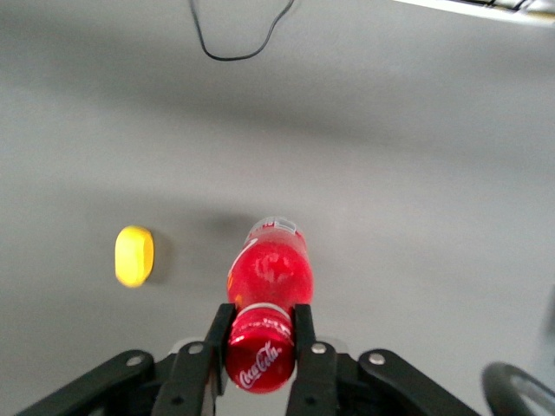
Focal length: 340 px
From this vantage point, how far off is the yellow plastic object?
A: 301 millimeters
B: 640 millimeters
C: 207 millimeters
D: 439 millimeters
D
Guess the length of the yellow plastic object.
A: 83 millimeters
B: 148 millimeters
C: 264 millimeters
A
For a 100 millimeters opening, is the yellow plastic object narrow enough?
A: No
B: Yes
B
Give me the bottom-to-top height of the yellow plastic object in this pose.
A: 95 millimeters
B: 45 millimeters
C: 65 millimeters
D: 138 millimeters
B
